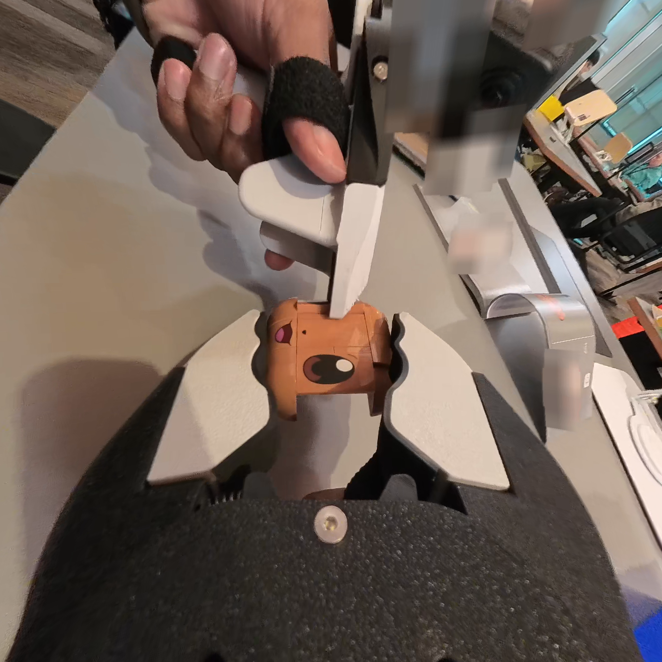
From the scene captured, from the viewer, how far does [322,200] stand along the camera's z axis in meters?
0.116

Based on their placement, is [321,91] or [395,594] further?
[321,91]

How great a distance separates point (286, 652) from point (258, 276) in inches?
6.99

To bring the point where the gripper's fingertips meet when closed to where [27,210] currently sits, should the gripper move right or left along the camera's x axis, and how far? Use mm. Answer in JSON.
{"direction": "left", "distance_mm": 152}

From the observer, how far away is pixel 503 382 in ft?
0.894

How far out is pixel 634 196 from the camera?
3159 millimetres

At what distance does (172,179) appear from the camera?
0.189 meters

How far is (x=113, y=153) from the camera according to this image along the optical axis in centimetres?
17.6

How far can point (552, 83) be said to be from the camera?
5.22 inches

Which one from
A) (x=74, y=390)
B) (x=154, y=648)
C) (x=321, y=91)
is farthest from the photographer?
(x=74, y=390)

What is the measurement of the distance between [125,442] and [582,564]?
0.096 meters

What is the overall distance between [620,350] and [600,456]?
28.2 cm

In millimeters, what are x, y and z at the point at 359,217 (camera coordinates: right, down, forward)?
(11, -45, 111)

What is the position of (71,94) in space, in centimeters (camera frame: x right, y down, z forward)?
(-105.2, -95.9, 112.5)

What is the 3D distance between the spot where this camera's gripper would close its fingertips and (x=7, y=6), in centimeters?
215.3

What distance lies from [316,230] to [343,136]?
36 mm

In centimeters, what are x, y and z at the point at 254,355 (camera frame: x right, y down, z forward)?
(-2.6, 0.9, 9.6)

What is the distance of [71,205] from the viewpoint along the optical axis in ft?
0.496

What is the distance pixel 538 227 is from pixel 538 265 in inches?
5.69

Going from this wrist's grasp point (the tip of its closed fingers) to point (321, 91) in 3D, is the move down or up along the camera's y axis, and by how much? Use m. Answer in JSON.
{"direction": "up", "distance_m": 0.075}

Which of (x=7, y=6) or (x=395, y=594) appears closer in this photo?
(x=395, y=594)

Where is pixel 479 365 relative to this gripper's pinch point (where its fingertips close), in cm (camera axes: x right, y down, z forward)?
(14.2, 4.2, 12.1)

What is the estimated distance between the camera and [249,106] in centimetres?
12.4

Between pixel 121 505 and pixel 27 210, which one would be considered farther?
pixel 27 210

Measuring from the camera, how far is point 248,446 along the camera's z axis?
0.067 meters

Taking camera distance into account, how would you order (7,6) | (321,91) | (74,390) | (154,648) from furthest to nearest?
(7,6) → (74,390) → (321,91) → (154,648)
